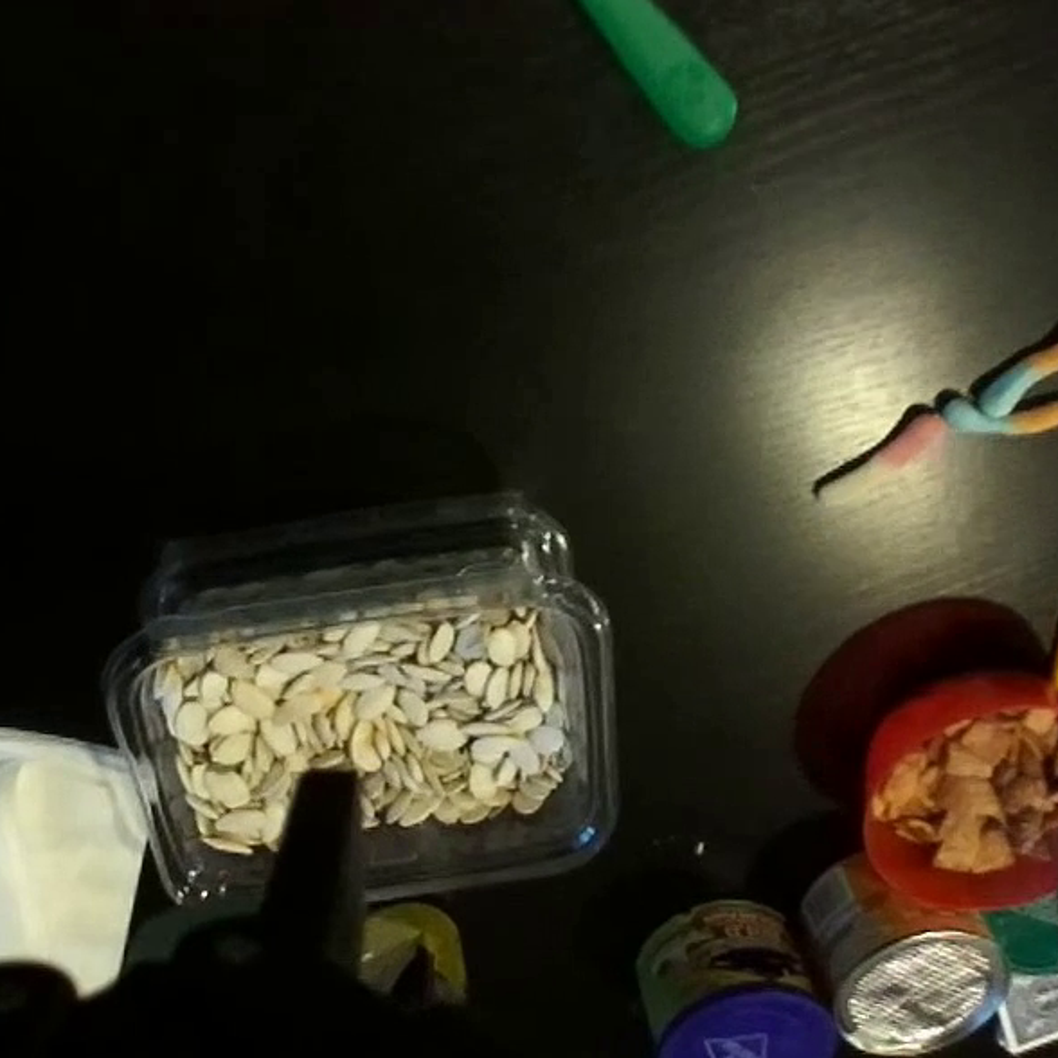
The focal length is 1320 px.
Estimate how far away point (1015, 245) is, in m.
0.481
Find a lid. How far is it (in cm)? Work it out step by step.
Location: (749, 1046)
Endpoints: (661, 1043), (837, 1043)
Size in pixels = 837 - 661 = 176 px
Actual size ≈ 8.6 cm
Distance from the camera = focal length · actual size / size in pixels = 1320 · 8.6 / 176 = 64.5 cm
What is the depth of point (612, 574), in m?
0.542
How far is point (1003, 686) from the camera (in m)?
0.574
